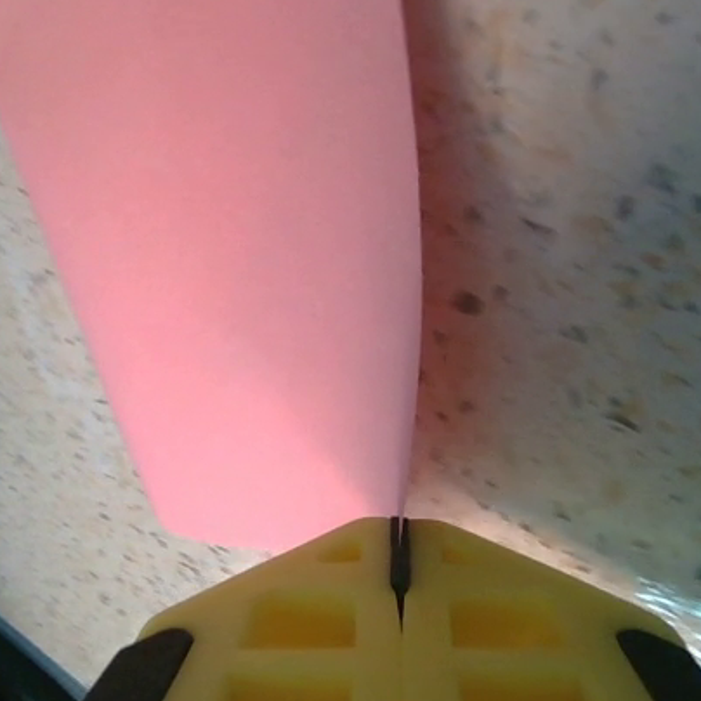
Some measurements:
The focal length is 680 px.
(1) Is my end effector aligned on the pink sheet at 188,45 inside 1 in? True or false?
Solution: false
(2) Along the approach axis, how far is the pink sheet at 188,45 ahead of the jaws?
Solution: about 0.043 m
